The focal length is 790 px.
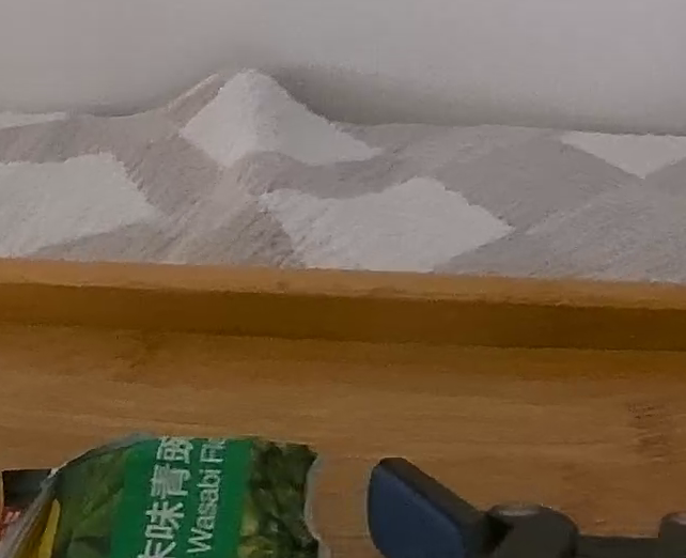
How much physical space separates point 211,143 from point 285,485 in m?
0.214

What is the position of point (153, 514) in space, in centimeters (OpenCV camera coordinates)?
(-3.5, 4.6, 14.6)

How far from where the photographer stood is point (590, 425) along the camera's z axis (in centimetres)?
19.8

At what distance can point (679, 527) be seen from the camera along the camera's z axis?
90 mm

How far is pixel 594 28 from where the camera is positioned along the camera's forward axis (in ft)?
1.212

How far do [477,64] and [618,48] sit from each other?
2.92 inches

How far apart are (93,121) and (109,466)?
0.271m

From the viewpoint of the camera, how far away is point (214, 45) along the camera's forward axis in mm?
387

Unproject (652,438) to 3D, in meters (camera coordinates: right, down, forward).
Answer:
(0.082, 0.041, 0.195)

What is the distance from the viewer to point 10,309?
21.9cm

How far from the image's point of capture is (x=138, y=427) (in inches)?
7.69

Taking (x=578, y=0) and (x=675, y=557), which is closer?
(x=675, y=557)

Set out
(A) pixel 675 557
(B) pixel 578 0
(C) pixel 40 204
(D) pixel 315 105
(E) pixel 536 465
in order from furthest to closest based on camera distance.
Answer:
(D) pixel 315 105, (B) pixel 578 0, (C) pixel 40 204, (E) pixel 536 465, (A) pixel 675 557

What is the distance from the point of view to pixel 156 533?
5.67 inches

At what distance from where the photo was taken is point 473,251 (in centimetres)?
28.1

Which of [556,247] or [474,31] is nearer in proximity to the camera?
[556,247]

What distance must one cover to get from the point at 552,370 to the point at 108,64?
289mm

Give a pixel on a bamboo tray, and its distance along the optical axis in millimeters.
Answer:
(270, 288), 214 millimeters
